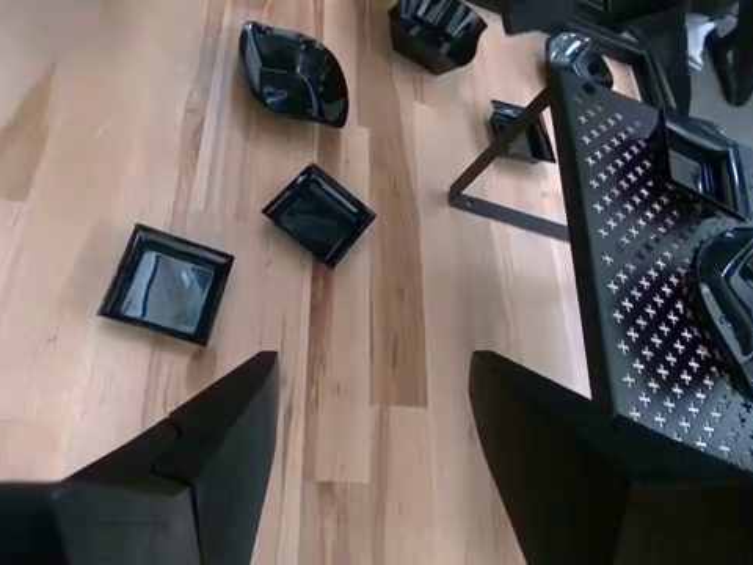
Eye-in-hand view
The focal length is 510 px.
1. Hooking the square mini plate at (x=170, y=281) and towing it leftward across the picture would take it which way, away from the centre or toward the centre?
away from the centre
2. If the hand sits mid-frame, which side of it, left or right, has less room to spare because of the square mini plate at (x=170, y=281)?
left
